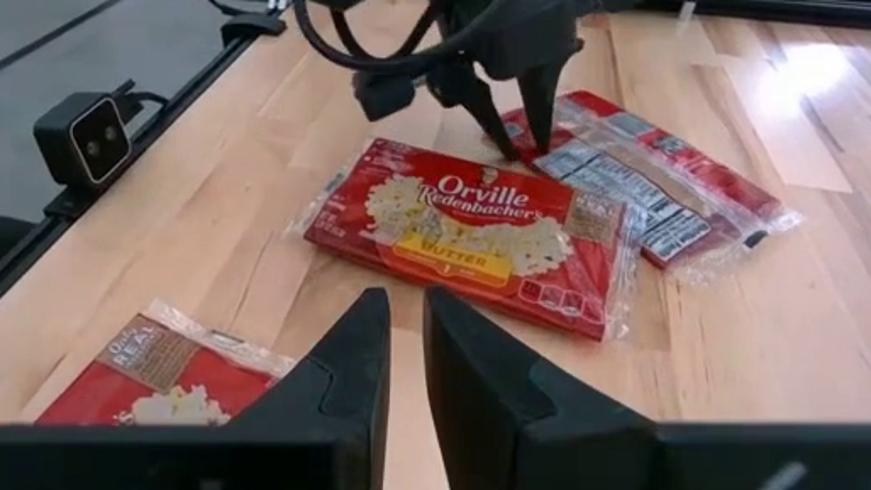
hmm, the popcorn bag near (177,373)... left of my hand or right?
I'm going with left.

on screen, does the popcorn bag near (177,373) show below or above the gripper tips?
In the photo, the popcorn bag near (177,373) is below the gripper tips.

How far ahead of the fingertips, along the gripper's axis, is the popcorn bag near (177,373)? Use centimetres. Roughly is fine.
The popcorn bag near (177,373): 11 centimetres.

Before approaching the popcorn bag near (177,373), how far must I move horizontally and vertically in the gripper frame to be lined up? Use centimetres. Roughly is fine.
It's 9 centimetres left and 10 centimetres down.

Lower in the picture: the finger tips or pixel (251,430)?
Pixel (251,430) is lower in the picture.

